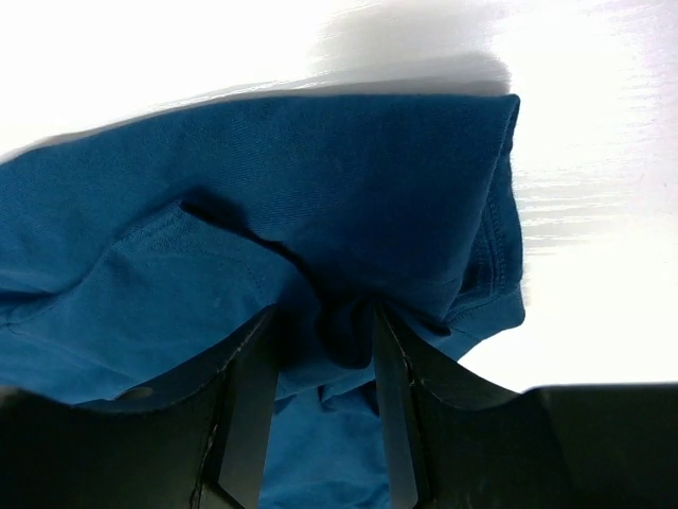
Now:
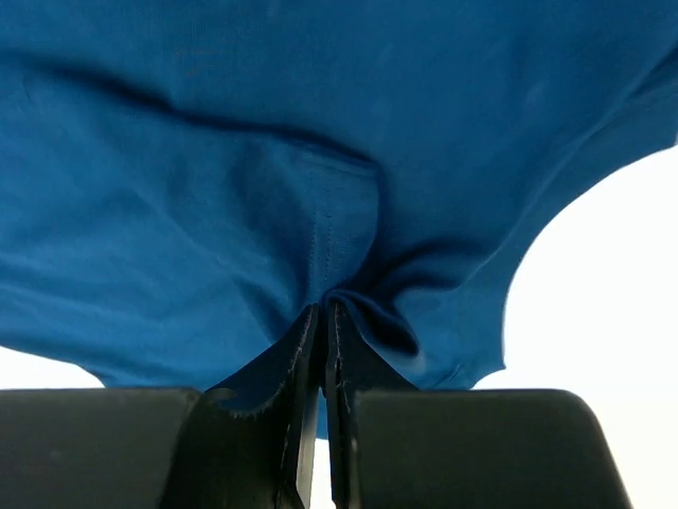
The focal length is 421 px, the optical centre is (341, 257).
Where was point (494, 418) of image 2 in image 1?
on the gripper
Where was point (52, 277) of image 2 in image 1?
hidden
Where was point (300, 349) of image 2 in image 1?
on the gripper
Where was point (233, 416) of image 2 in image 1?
on the gripper
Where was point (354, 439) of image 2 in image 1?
on the gripper
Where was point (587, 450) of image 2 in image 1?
on the gripper
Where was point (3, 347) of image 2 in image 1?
hidden
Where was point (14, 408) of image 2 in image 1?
on the gripper
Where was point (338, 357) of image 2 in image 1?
on the gripper
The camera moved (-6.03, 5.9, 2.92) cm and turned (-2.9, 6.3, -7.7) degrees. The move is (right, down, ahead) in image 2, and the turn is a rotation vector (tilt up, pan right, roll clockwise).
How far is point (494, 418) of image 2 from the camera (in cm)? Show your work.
In image 1: it moves with the camera, so can't triangulate
Depth: about 3.3 cm
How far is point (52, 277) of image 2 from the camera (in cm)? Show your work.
In image 1: hidden, so can't triangulate
Depth: about 24.8 cm
